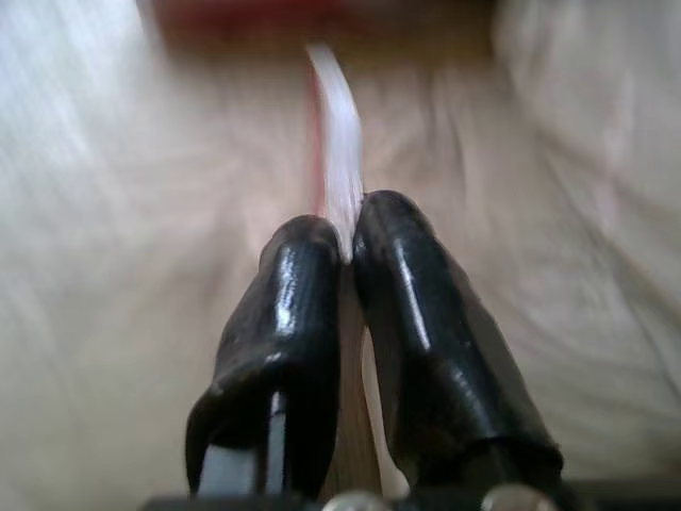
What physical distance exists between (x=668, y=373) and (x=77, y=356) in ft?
1.69

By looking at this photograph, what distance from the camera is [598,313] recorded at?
38.0cm

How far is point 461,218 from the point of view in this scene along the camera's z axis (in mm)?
474

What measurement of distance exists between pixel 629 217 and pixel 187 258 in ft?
1.44

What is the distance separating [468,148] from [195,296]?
0.38 m

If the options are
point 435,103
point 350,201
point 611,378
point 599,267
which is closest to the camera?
point 350,201

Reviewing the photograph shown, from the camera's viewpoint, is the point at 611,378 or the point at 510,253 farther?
the point at 510,253

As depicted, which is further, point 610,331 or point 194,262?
point 194,262

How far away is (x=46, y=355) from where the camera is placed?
1.323ft

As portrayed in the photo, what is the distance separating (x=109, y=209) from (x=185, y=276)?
15.6 centimetres

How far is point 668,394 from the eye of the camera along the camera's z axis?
333 mm

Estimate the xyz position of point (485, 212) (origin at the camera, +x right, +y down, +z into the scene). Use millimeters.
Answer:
(168, -45, 477)

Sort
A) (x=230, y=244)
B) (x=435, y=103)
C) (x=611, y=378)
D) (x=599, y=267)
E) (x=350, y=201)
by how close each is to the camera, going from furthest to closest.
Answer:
(x=435, y=103) → (x=230, y=244) → (x=599, y=267) → (x=611, y=378) → (x=350, y=201)

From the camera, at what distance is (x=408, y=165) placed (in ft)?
1.73

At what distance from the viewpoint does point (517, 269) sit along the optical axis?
1.384 ft

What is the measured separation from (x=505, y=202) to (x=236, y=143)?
35.1 cm

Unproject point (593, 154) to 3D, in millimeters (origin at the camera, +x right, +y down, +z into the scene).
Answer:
(264, -100, 433)

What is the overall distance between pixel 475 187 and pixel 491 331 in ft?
1.53

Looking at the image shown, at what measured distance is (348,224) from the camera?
9.3 cm

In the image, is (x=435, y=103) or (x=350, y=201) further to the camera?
(x=435, y=103)

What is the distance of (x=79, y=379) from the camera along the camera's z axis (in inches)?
15.24

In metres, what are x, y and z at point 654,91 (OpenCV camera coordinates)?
(0.316, -0.160, 0.418)

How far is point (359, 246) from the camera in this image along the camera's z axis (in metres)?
0.08
